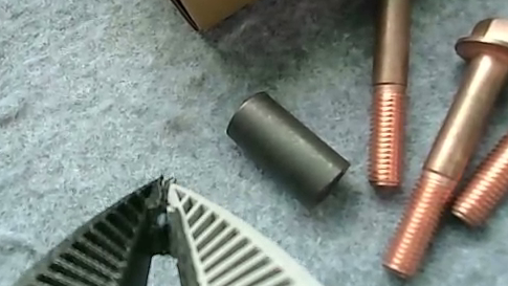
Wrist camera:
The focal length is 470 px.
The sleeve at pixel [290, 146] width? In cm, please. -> 1.7 centimeters.
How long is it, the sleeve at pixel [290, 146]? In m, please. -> 0.035 meters.
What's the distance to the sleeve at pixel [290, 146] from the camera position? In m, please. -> 0.135 meters.
